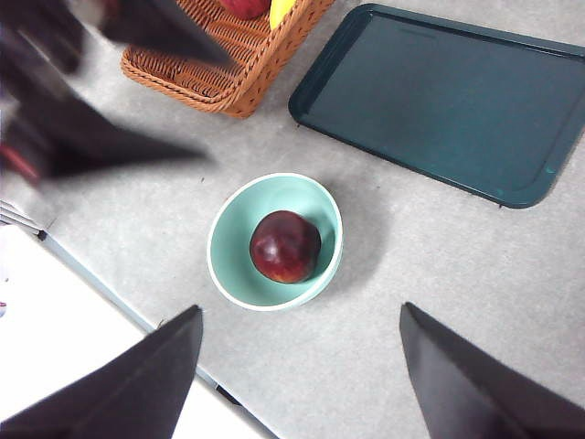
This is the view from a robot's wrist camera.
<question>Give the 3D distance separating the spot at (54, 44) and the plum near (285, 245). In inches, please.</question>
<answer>7.9 inches.</answer>
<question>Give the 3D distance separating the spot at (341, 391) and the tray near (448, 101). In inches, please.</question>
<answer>10.9 inches.</answer>
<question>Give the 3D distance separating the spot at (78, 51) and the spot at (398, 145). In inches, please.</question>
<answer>10.7 inches.</answer>
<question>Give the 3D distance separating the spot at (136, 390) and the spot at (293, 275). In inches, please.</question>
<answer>10.2 inches.</answer>
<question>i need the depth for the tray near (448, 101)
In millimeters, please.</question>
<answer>390 millimeters.</answer>
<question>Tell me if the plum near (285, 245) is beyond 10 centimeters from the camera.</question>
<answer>Yes.</answer>
